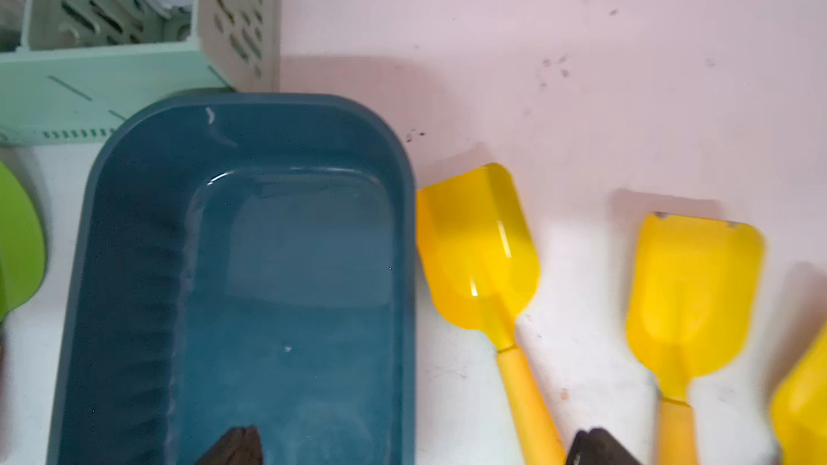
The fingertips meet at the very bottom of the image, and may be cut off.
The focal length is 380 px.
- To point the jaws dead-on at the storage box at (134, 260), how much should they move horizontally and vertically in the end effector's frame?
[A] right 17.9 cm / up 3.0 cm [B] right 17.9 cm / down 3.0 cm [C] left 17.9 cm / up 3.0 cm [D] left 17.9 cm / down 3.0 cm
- D
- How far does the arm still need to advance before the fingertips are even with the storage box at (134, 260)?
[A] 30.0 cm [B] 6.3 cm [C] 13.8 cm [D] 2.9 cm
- C
